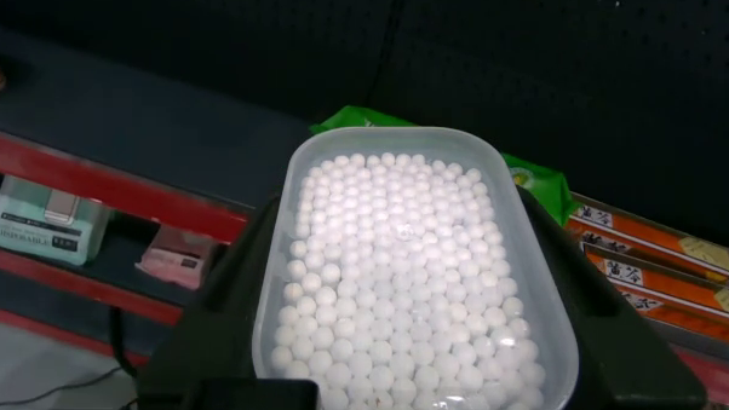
point (105, 377) range from camera:
45.9 in
point (202, 205) depth estimate:
15.1 in
sensor-to-point (264, 182) distance:
16.1 in
depth reading for point (22, 47):
18.4 in
point (271, 117) observed depth:
18.2 in
point (136, 127) depth:
16.6 in
point (23, 119) z distance from camera:
15.9 in
line length point (202, 205) to point (264, 182):
2.5 in
